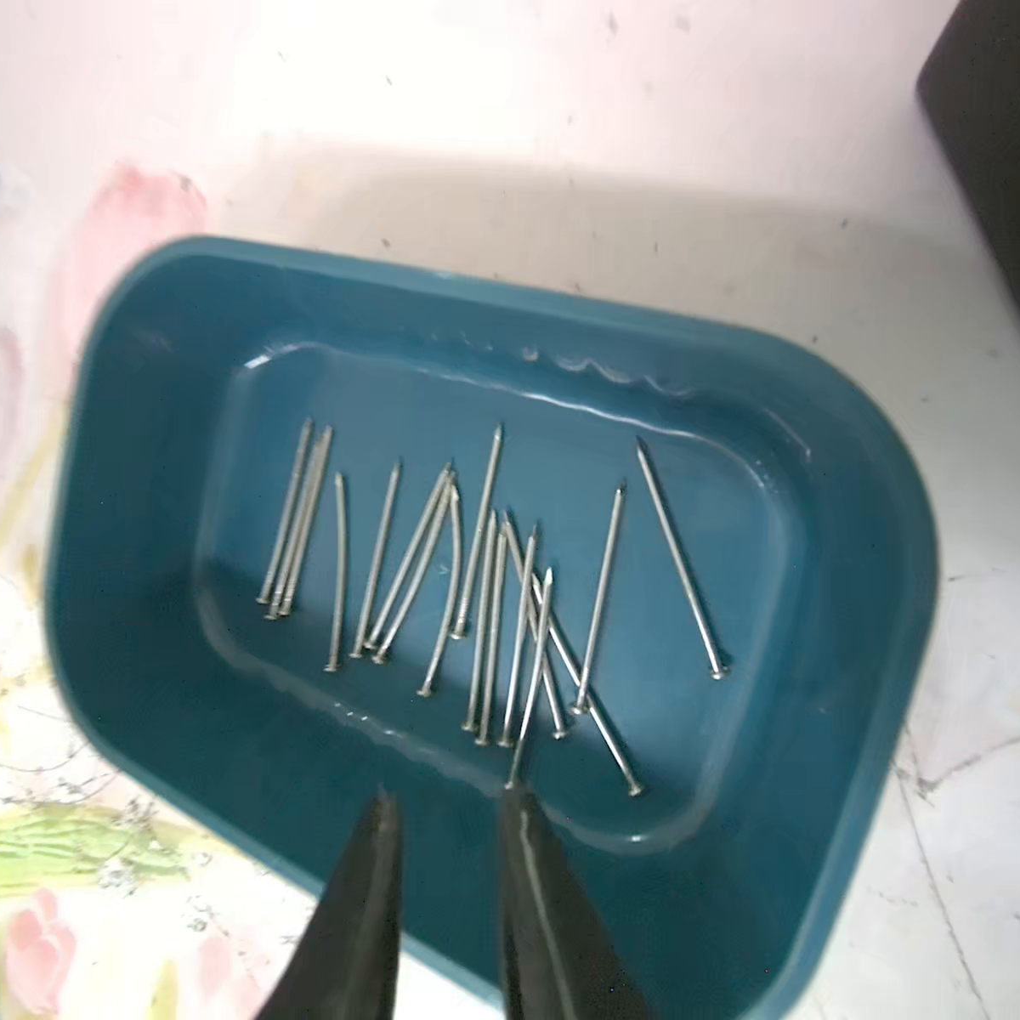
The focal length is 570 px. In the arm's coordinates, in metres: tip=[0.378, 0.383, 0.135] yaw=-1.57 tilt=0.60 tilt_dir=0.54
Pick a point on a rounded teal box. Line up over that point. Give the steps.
Rounded teal box: at (873, 566)
Spot straight below the gripper: (553, 666)
Gap right in the image ≈ 0.078 m
Gap up in the image ≈ 0.038 m
Image right, in the arm's axes = (cos(yaw), sin(yaw)) = (cos(-1.57), sin(-1.57)) = (0.001, -1.000)
Image up, in the arm's axes = (-sin(yaw), cos(yaw)) = (1.000, 0.001)
Move = gap right · image right + gap up · image up = 0.078 · (0.001, -1.000) + 0.038 · (1.000, 0.001) = (0.038, -0.078) m
Goal = tip + move = (0.378, 0.383) + (0.038, -0.078) = (0.416, 0.305) m
Distance to move = √(0.038² + (-0.078)²) = 0.087 m
Already lined up (within 0.02 m)? 0.087 ≥ 0.02, so no
